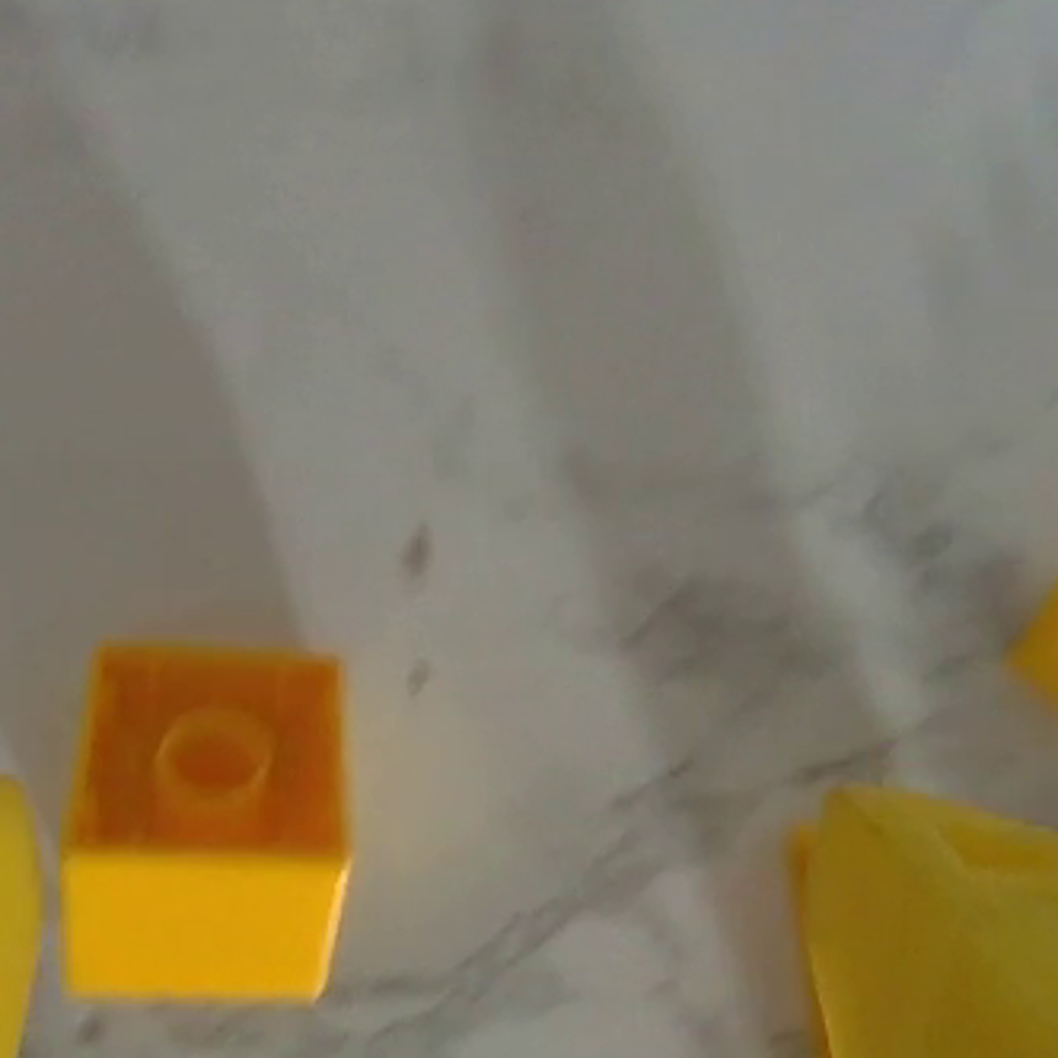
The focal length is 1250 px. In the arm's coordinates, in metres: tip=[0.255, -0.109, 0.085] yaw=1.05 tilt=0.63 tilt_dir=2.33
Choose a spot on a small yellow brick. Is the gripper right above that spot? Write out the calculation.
Small yellow brick: pixel (208, 811)
Spot straight below the gripper: (333, 740)
Gap right in the image ≈ -0.014 m
Gap up in the image ≈ -0.007 m
Image right, in the arm's axes = (cos(yaw), sin(yaw)) = (cos(1.05), sin(1.05)) = (0.498, 0.867)
Image up, in the arm's axes = (-sin(yaw), cos(yaw)) = (-0.867, 0.498)
Move = gap right × image right + gap up × image up = -0.014 × (0.498, 0.867) + (-0.007) × (-0.867, 0.498) = (-0.001, -0.016) m
New position = tip + move = (0.255, -0.109) + (-0.001, -0.016) = (0.254, -0.125) m
Length of the move = √((-0.001)² + (-0.016)²) = 0.016 m
Lined up (within 0.02 m)? 0.016 < 0.02, so yes
